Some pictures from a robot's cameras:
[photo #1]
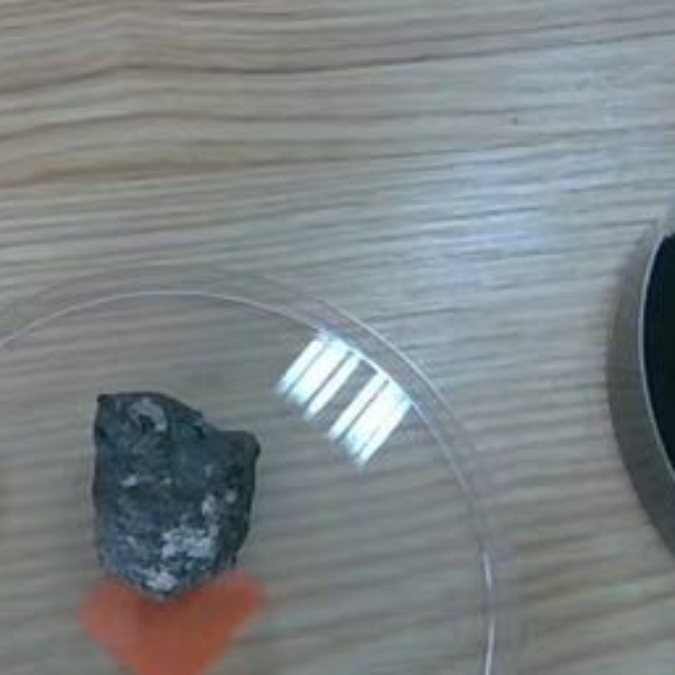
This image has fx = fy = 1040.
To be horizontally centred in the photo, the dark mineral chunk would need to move right.
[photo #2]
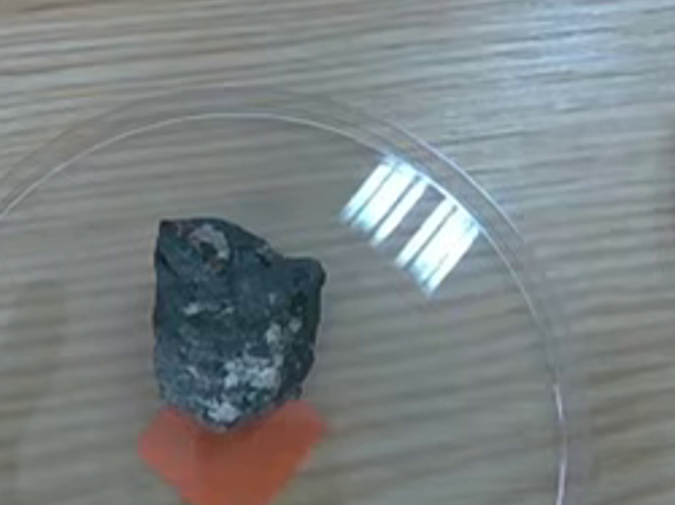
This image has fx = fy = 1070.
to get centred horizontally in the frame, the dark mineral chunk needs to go right.
